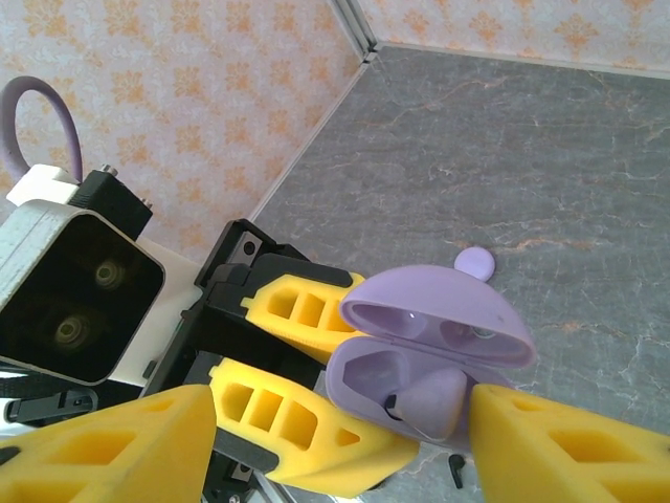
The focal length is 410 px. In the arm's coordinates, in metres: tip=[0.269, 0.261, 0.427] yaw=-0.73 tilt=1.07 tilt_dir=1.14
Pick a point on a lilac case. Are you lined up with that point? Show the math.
Lilac case: pixel (431, 319)
Going straight down, the gripper lands at: (362, 409)
Error right in the picture ≈ 0.022 m
Error up in the picture ≈ 0.018 m
Picture right, in the arm's axes = (cos(yaw), sin(yaw)) = (cos(-0.73), sin(-0.73)) = (0.745, -0.667)
Picture up, in the arm's axes = (-sin(yaw), cos(yaw)) = (0.667, 0.745)
Move = error right × picture right + error up × picture up = 0.022 × (0.745, -0.667) + 0.018 × (0.667, 0.745) = (0.028, -0.001) m
Goal = tip + move = (0.269, 0.261) + (0.028, -0.001) = (0.297, 0.260) m
Length of the move = √(0.028² + (-0.001)²) = 0.028 m
Lined up (within 0.02 m)? 0.028 ≥ 0.02, so no
